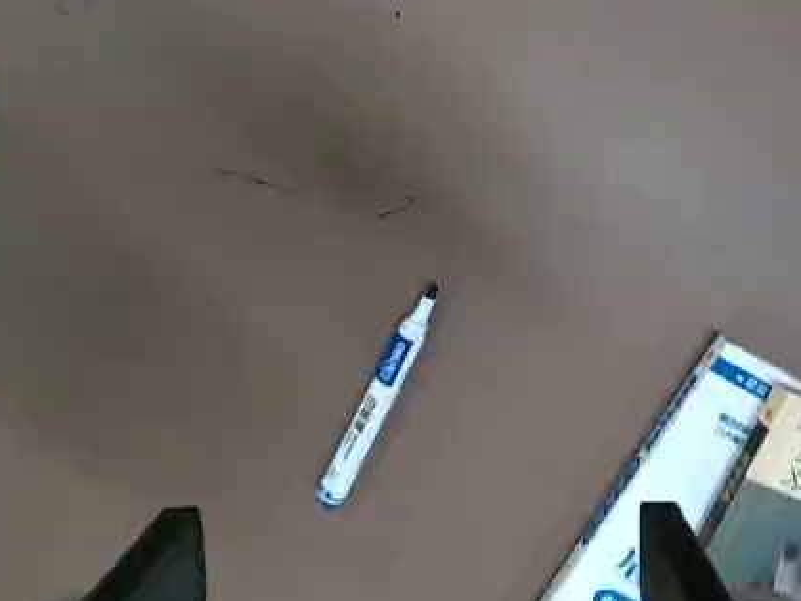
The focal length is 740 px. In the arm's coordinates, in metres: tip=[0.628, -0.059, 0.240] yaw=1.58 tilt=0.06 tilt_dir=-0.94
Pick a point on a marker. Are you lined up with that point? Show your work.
Marker: pixel (404, 345)
Where the gripper would land: (476, 284)
Gap right in the image ≈ -0.037 m
Gap up in the image ≈ -0.030 m
Image right, in the arm's axes = (cos(yaw), sin(yaw)) = (cos(1.58), sin(1.58)) = (-0.009, 1.000)
Image up, in the arm's axes = (-sin(yaw), cos(yaw)) = (-1.000, -0.009)
Move = gap right × image right + gap up × image up = -0.037 × (-0.009, 1.000) + (-0.030) × (-1.000, -0.009) = (0.030, -0.037) m
Target = tip + move = (0.628, -0.059) + (0.030, -0.037) = (0.658, -0.096) m
Length of the move = √(0.030² + (-0.037)²) = 0.048 m
Lined up (within 0.02 m)? 0.048 ≥ 0.02, so no
